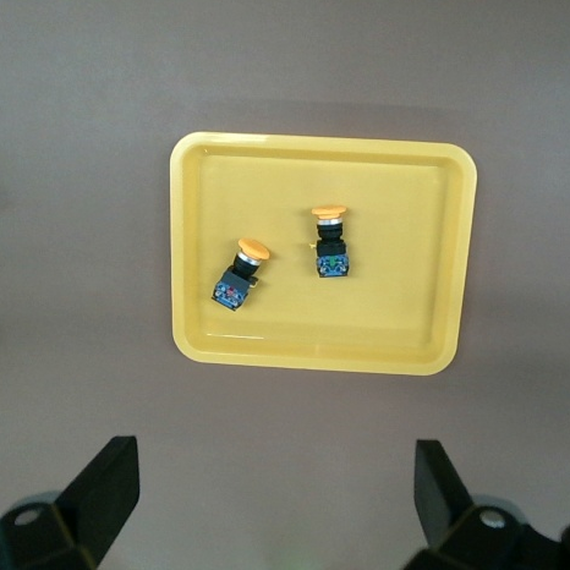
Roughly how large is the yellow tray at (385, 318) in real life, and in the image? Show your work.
Real size ~ 33.3 cm
Edge pixels: (171, 245), (467, 261)
Apparent size = sqrt((467 - 171)**2 + (261 - 245)**2) = 296 px
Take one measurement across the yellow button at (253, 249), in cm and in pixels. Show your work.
Real size ~ 3.7 cm
Edge pixels: (239, 242), (269, 257)
Apparent size = sqrt((269 - 239)**2 + (257 - 242)**2) = 34 px
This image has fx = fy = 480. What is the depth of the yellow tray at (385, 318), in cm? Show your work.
Distance = focal length * real size / apparent size = 480 * 33.3 / 296 = 54.0 cm
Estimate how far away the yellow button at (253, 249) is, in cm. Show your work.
Distance = focal length * real size / apparent size = 480 * 3.7 / 34 = 52.2 cm
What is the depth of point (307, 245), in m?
0.558
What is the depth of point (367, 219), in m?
0.549
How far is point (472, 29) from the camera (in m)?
0.500
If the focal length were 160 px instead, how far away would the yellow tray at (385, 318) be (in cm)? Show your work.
Distance = focal length * real size / apparent size = 160 * 33.3 / 296 = 18.0 cm
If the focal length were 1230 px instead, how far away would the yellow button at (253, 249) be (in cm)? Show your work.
Distance = focal length * real size / apparent size = 1230 * 3.7 / 34 = 133.9 cm
